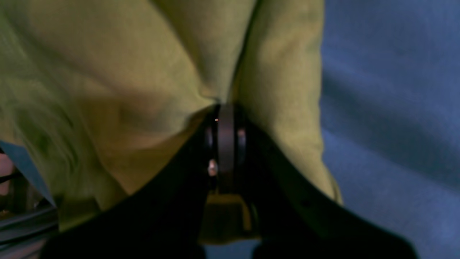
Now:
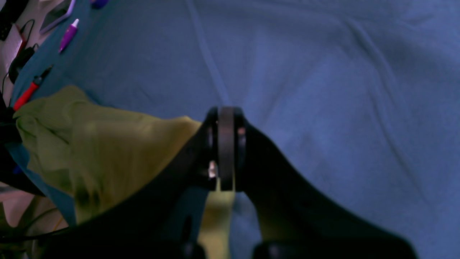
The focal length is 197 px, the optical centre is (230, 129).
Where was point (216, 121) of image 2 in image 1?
on the gripper
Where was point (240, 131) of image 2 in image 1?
on the gripper
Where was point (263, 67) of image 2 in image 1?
out of view
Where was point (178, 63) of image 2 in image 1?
out of view
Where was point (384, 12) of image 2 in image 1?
out of view
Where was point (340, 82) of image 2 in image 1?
out of view
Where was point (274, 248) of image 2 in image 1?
on the gripper
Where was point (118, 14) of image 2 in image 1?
out of view
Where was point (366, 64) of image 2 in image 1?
out of view
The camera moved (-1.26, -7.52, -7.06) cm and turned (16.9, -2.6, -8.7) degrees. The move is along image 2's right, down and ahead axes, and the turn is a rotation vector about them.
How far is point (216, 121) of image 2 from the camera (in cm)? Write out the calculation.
Match in image 1: it moves with the camera, so can't triangulate
Estimated depth ≈ 9.8 cm
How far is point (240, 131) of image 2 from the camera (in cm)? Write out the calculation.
Match in image 1: it moves with the camera, so can't triangulate
Estimated depth ≈ 9.3 cm
